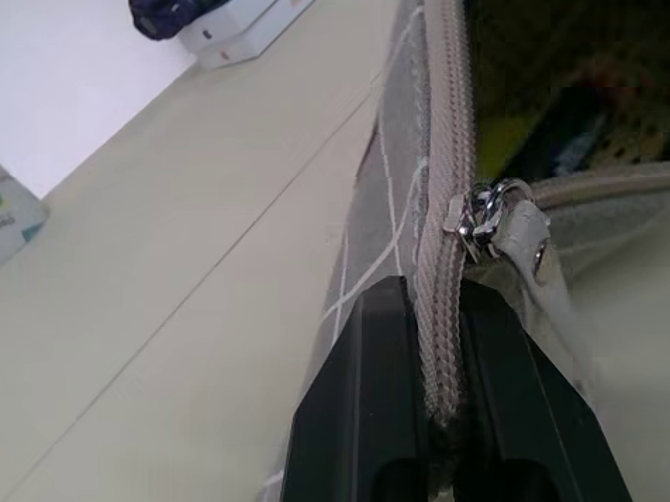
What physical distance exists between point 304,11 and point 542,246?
0.552 meters

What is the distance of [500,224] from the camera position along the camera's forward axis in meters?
0.077

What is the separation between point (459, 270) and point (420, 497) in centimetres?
3.0

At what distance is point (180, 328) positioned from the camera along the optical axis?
0.267 metres

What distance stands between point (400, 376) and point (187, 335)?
0.685 ft

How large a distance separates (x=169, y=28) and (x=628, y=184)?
0.508 meters

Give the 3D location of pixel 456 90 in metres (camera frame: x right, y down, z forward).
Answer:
(0.019, -0.025, 0.087)

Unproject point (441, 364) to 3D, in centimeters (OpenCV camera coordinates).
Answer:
(1.3, 1.4, 6.9)

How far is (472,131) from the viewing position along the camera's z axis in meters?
0.085

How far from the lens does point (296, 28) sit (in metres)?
0.540

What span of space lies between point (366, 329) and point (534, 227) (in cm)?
2.9

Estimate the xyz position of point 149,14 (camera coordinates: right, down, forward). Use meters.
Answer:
(-0.169, -0.217, 0.517)

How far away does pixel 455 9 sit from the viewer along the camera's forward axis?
0.095 metres

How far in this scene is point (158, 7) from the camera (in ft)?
1.687

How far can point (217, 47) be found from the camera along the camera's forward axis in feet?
1.822

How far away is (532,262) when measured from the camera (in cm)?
8.0

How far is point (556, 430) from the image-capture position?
2.37 inches
